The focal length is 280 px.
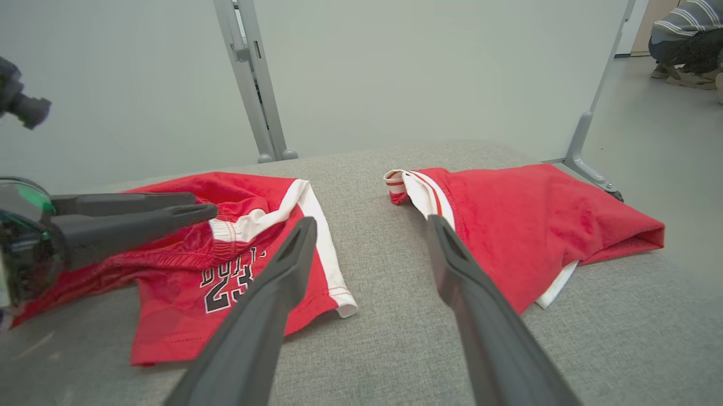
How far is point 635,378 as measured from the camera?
0.515ft

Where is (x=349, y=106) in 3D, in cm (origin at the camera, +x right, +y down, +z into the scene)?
(-3.1, -25.0, 72.1)

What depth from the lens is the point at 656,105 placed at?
1535 millimetres

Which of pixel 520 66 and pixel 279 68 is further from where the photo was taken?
pixel 520 66

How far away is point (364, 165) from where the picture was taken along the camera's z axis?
38.8cm

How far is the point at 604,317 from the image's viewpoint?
7.40 inches

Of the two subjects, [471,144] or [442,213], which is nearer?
[442,213]

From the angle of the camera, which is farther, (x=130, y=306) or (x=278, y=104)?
(x=278, y=104)

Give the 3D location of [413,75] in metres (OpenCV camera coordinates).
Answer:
(0.134, -0.324, 0.704)

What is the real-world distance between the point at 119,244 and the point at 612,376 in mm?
295

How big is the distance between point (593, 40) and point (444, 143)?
2.204ft

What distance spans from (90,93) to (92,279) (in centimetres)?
61.3

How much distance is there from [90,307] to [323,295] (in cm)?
19.2

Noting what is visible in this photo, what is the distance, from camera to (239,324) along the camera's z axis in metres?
0.065

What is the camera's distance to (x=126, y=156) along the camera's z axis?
678 mm

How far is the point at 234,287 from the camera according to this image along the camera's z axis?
20.7 cm

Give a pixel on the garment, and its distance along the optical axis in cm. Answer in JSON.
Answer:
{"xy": [181, 316], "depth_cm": 19.4}

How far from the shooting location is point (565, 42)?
2.366 ft

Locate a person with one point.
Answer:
(683, 34)
